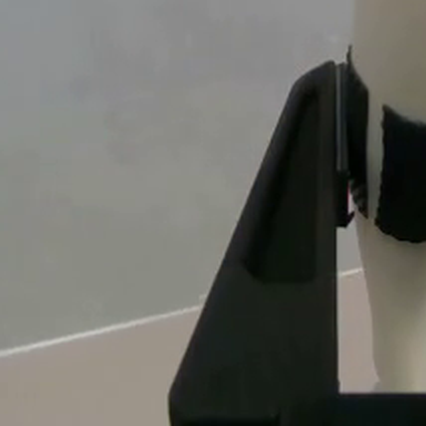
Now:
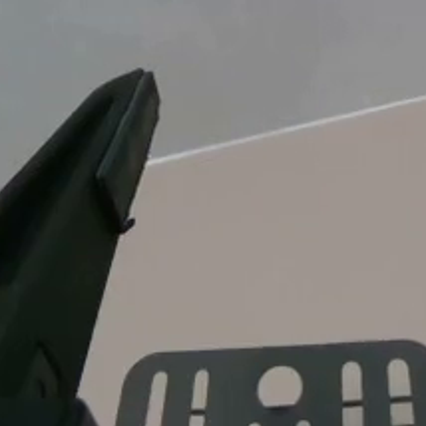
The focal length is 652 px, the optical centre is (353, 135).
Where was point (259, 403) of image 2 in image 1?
out of view
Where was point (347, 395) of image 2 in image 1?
out of view
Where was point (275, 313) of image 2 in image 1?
out of view
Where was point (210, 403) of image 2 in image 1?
out of view
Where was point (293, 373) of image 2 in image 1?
out of view
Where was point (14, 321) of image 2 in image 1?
on the gripper
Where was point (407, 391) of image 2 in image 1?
out of view
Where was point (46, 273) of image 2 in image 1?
on the gripper
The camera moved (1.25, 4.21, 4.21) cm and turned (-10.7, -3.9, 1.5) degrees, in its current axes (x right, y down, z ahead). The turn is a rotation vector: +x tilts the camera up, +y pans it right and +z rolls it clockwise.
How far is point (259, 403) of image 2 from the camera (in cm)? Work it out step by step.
In image 1: out of view, so can't triangulate
Depth ≈ 22.0 cm
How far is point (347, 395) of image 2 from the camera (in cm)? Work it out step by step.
In image 1: out of view, so can't triangulate
Depth ≈ 22.3 cm
